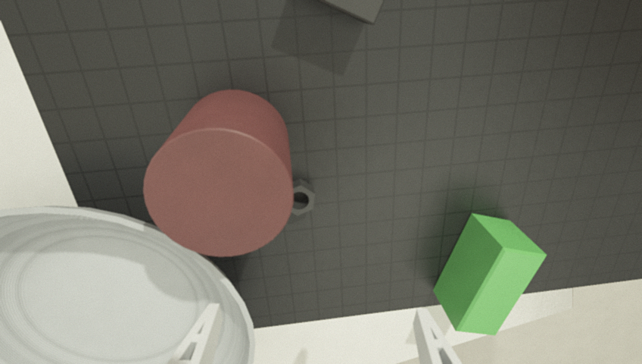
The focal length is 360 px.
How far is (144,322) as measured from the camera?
22.3 centimetres

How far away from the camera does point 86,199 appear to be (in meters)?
0.187

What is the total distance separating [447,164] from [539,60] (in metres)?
0.067

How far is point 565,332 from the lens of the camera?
4.516 ft

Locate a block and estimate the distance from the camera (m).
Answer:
(486, 274), 0.195 m

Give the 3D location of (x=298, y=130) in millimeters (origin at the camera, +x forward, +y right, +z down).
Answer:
(183, -11, -26)

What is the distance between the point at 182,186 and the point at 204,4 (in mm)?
82

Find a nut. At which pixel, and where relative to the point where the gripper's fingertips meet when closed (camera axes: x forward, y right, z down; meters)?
[305, 202], offset (0.063, -0.007, -0.038)

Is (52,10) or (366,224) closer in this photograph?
(52,10)

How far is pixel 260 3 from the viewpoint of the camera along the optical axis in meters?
0.156

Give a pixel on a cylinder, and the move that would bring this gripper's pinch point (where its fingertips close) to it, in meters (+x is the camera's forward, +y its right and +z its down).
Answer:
(222, 177), offset (-0.008, -0.033, -0.051)

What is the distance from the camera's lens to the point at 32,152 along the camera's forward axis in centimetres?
17.4

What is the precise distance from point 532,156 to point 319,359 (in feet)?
0.641

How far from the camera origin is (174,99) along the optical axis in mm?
170

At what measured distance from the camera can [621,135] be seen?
0.206 meters

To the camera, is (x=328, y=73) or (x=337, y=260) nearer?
(x=328, y=73)

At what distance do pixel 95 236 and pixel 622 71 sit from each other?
29.0 cm

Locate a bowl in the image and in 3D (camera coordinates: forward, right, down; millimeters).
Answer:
(107, 291), at (209, -124, 63)

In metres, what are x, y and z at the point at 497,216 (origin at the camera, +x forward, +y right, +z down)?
(0.222, 0.108, 0.021)

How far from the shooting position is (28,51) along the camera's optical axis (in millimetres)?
154

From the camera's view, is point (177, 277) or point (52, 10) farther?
point (177, 277)
